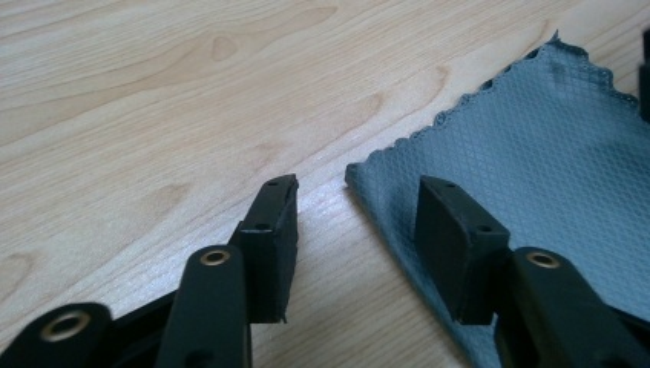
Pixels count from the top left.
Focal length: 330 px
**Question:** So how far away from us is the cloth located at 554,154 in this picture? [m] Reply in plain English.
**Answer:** I'd estimate 0.127 m.

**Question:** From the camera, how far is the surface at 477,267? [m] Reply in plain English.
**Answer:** 0.069 m or so.

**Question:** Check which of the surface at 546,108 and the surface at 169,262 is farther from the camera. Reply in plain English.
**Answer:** The surface at 546,108 lies farther out.

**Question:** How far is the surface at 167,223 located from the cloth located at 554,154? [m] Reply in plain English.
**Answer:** Close to 0.144 m.

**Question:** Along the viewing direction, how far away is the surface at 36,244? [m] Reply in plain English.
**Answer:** Roughly 0.108 m.

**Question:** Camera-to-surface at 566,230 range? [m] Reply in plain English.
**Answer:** Approximately 0.113 m.

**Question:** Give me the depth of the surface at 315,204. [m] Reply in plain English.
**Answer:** Depth: 0.116 m.

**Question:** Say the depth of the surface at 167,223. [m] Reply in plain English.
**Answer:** Around 0.112 m.

